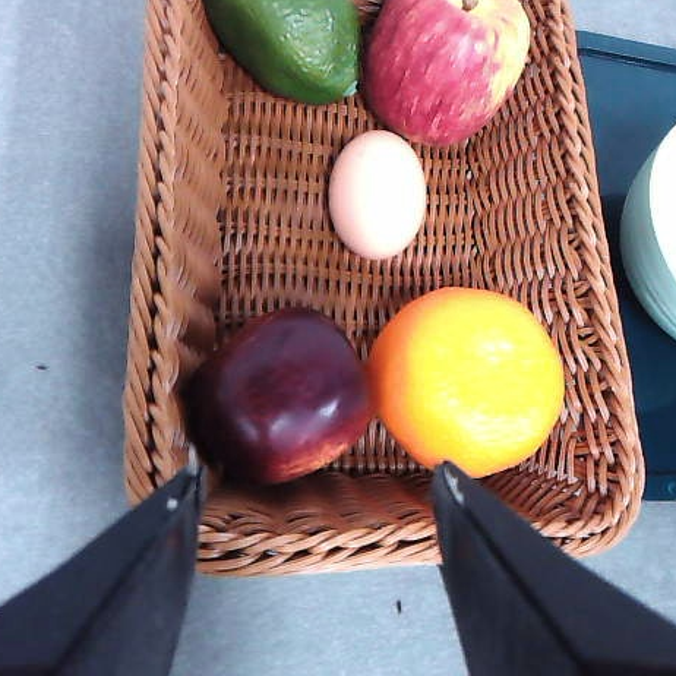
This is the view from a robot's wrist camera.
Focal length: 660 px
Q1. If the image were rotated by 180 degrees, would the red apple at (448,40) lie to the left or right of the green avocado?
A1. left

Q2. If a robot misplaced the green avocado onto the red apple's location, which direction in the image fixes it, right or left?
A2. left

